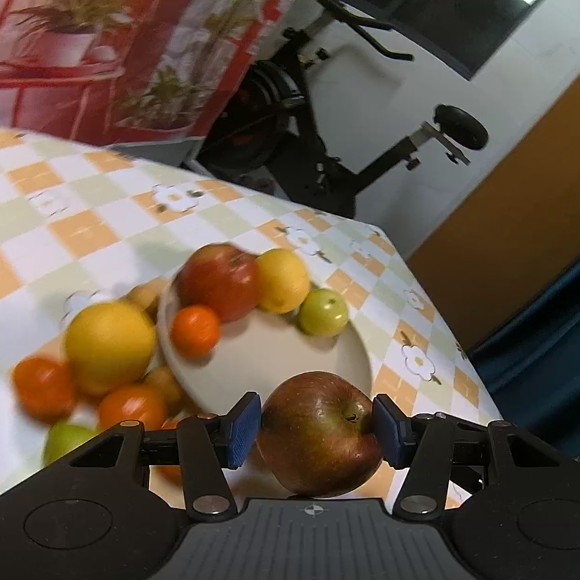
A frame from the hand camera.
> Placing a thin print of this photo face up on a lightbox and looking down, which side would the green apple near (66, 440) appear on: right or left?
left
> To crop this photo so the big dark red apple near (320, 433) is cut out but the green apple near (66, 440) stays in, which side should be trimmed: right or left?
right
